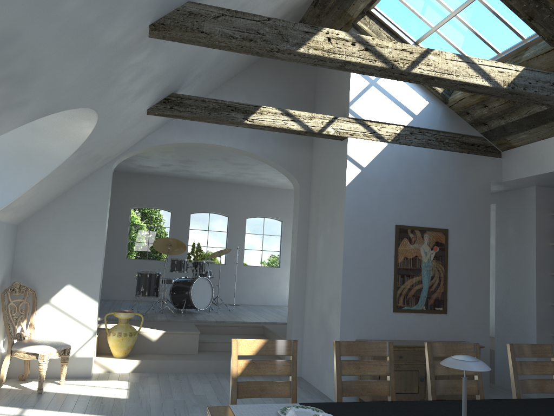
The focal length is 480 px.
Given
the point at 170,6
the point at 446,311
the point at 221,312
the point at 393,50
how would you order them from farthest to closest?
the point at 221,312 → the point at 446,311 → the point at 393,50 → the point at 170,6

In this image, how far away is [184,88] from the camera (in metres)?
5.47

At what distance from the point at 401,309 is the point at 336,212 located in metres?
1.39

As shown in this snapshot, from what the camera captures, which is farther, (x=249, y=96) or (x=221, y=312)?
(x=221, y=312)

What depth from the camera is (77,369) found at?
5904mm

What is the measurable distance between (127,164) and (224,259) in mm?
3277

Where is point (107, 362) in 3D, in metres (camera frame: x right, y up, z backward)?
(-2.20, -2.00, -6.25)

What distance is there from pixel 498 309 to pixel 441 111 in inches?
118

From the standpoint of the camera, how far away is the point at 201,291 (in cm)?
921

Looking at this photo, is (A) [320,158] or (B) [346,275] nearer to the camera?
(B) [346,275]

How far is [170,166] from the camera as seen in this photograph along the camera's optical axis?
10.2 meters

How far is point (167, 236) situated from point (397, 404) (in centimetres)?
929

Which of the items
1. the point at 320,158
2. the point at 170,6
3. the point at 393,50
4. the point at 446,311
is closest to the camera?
the point at 170,6

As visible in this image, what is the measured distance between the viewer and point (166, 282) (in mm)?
9740

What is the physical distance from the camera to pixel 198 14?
11.2ft

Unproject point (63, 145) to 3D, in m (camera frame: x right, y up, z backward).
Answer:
(-2.09, 0.61, -4.69)

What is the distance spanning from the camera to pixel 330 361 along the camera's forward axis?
224 inches

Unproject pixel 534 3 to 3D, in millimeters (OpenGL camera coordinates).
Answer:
(2294, 1817, -4269)

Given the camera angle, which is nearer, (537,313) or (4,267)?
(4,267)

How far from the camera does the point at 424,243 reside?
19.4 ft

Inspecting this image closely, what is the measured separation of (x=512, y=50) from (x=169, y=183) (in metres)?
8.22

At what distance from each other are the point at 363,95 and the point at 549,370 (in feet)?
11.7

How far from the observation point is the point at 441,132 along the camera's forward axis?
6.16m
